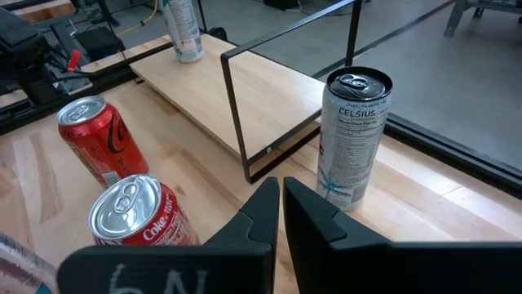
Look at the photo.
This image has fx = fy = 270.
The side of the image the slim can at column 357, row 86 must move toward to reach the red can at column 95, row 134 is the left.
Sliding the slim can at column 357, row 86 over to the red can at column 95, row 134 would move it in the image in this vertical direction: down.
